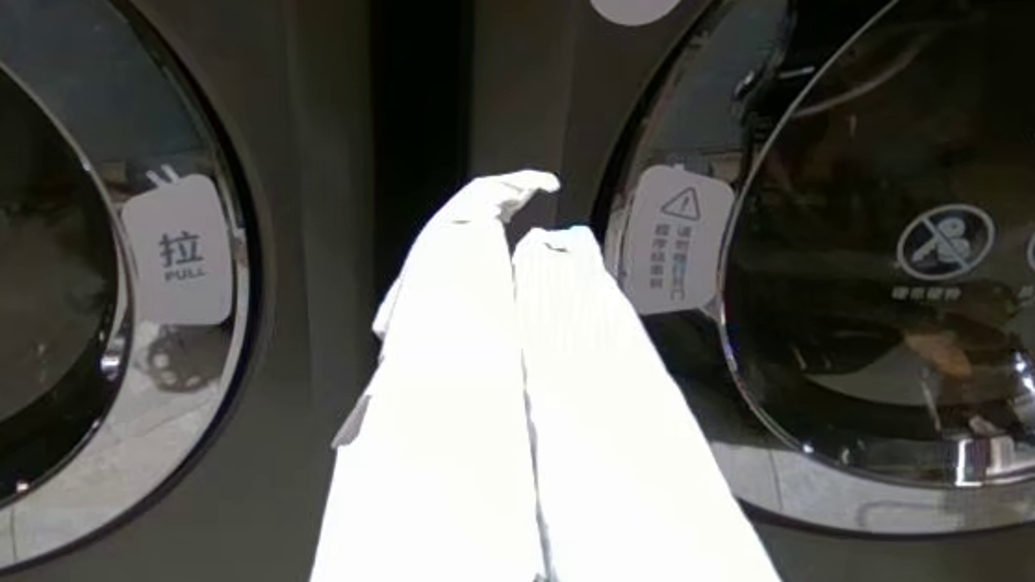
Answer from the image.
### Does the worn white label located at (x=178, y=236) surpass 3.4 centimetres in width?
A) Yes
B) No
A)

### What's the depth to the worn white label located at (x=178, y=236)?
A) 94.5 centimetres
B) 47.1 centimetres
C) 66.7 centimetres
C)

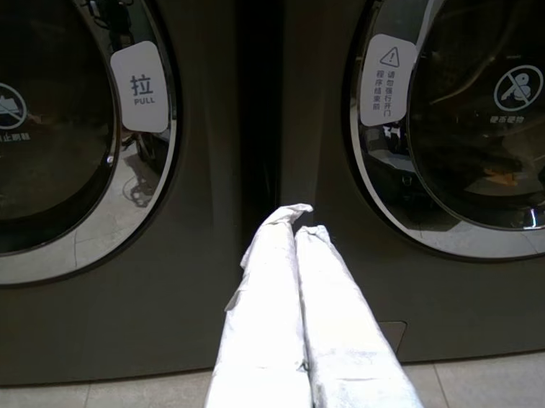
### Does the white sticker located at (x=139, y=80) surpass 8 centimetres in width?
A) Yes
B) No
B)

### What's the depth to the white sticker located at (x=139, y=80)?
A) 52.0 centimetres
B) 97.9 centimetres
A)

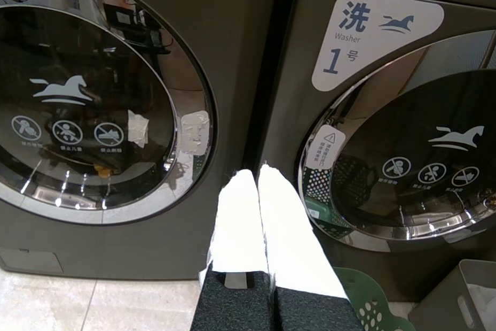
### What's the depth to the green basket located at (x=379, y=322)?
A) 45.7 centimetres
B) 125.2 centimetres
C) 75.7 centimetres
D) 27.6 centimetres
C)

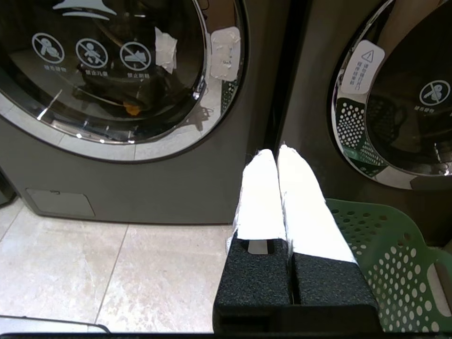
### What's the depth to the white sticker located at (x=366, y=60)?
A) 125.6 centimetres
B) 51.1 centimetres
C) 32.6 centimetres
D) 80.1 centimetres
B)

